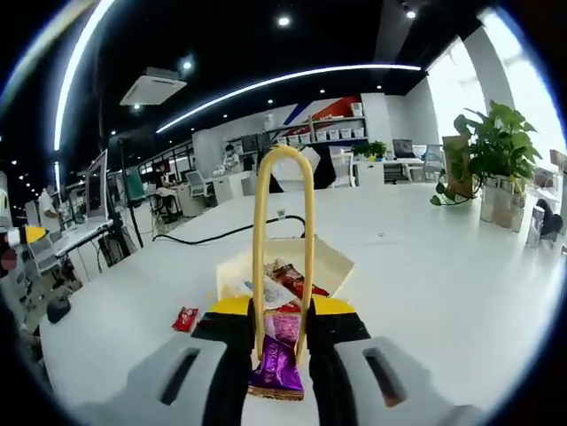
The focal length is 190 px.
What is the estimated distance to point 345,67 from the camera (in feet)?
8.03

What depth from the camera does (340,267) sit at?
0.26m

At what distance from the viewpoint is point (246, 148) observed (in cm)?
367.3

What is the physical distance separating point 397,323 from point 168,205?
469.0cm

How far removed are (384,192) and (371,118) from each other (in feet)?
13.86

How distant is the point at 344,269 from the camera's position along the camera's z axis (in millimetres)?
256

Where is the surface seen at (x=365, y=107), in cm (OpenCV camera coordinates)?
(212.3, -260.7, 381.7)

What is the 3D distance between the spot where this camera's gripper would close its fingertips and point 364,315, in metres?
0.13

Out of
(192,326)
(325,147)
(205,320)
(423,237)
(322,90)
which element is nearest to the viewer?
(205,320)

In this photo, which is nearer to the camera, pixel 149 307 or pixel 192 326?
pixel 192 326

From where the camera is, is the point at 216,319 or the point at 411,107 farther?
the point at 411,107

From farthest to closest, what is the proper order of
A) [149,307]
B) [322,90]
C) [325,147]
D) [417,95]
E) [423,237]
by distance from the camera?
[322,90]
[417,95]
[325,147]
[423,237]
[149,307]

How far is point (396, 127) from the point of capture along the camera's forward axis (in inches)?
145.83

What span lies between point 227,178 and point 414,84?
477.0 centimetres

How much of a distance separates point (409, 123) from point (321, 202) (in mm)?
4742

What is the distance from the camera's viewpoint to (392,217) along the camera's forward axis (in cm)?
45.0

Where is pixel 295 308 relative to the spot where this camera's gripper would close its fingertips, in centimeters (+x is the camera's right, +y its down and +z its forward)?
(0.6, 6.1, 7.7)

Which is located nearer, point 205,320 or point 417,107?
point 205,320

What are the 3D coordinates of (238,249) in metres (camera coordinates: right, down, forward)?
(-0.098, 0.088, 0.421)

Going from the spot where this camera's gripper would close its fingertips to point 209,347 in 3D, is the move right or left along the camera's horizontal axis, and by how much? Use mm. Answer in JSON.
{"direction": "left", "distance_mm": 37}

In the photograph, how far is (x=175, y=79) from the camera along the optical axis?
2.00 meters

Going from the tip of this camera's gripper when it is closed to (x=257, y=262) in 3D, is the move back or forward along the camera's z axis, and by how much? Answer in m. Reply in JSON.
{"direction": "back", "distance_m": 0.040}

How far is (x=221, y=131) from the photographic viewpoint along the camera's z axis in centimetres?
539.9

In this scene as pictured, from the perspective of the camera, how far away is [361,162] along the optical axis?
2.41 m

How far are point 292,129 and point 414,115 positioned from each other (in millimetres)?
3321

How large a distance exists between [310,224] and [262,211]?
0.03 m

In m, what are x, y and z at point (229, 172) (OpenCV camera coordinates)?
(-1.173, -0.900, 4.128)
